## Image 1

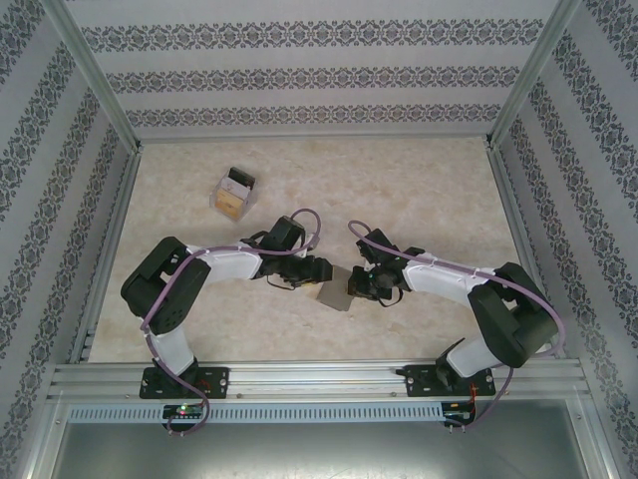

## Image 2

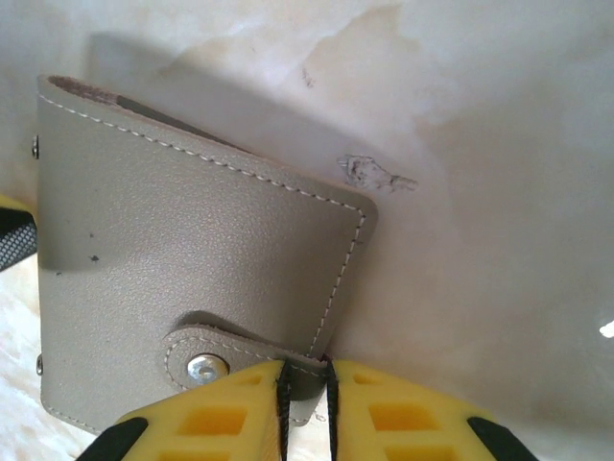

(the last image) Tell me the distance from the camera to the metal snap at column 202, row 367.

3.6 inches

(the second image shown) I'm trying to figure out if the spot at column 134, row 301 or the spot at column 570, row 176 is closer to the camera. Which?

the spot at column 570, row 176

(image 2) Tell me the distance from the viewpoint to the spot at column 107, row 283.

3.7 inches

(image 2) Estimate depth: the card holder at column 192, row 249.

3.3 inches

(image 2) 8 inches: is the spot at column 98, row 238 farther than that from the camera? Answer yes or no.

no

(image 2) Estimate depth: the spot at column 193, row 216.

3.1 inches

